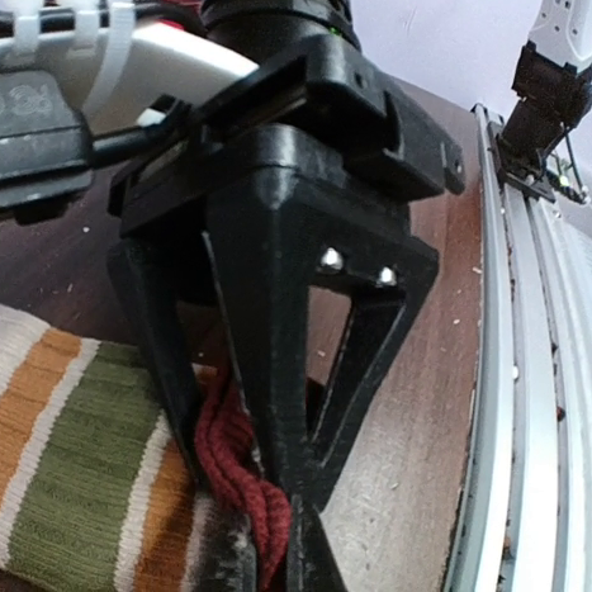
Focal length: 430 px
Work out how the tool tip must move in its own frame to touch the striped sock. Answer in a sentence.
Move the gripper 7.8 cm to the left, 0.2 cm up and 2.1 cm forward.

